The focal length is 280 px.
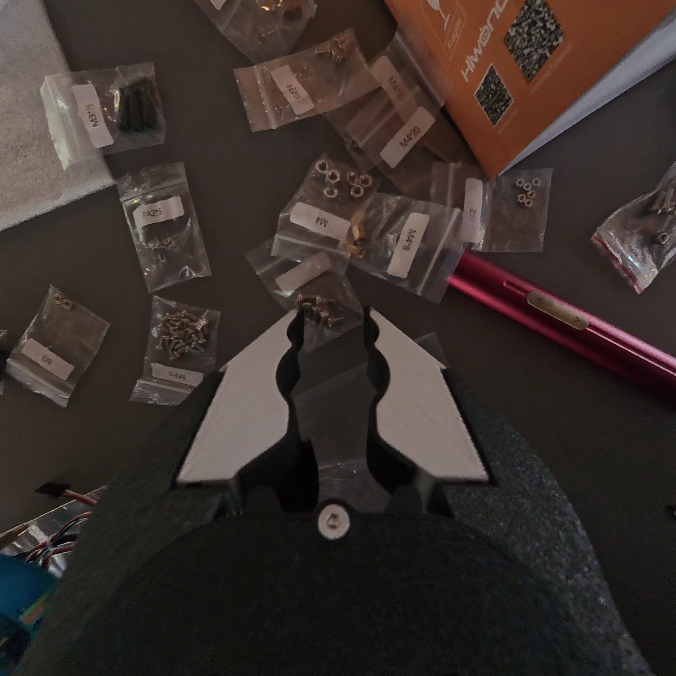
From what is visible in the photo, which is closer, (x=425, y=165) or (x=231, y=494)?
(x=231, y=494)

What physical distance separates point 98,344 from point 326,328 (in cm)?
13.3

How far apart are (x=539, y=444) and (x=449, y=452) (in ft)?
0.420

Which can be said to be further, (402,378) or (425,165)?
(425,165)

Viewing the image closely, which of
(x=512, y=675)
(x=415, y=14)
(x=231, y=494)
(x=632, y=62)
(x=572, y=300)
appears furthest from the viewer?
(x=572, y=300)

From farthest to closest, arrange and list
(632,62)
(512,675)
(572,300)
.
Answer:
(572,300) > (632,62) > (512,675)

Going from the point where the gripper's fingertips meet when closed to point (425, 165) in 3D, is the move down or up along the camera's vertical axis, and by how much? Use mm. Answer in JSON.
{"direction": "up", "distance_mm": 72}

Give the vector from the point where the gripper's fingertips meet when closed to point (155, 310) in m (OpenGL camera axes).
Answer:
(-0.102, 0.001, -0.006)

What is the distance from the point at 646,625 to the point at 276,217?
316mm

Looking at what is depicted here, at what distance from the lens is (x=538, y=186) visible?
0.143 m

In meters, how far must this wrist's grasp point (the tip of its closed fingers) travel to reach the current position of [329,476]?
0.097

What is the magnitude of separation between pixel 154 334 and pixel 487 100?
19.4cm

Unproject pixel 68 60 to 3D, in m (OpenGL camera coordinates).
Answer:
(-0.140, 0.144, -0.147)

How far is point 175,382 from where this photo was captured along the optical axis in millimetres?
164

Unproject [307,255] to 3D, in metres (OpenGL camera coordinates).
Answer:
(-0.016, 0.044, -0.150)

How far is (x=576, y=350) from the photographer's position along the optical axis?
140mm

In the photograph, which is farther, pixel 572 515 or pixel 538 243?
pixel 538 243

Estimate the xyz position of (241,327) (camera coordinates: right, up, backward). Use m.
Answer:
(-0.054, 0.006, -0.159)

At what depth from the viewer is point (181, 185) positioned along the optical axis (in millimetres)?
152

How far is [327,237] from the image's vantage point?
0.481 ft

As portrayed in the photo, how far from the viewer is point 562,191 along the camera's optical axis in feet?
0.468

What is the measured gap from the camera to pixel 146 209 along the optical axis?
0.153 m

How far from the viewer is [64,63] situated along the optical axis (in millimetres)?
147

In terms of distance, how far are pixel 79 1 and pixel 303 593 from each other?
264mm

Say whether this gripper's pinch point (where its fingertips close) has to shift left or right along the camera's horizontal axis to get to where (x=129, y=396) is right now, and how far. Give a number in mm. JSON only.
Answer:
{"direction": "left", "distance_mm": 123}

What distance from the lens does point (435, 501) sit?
0.065 m

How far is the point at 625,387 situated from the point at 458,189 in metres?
0.138
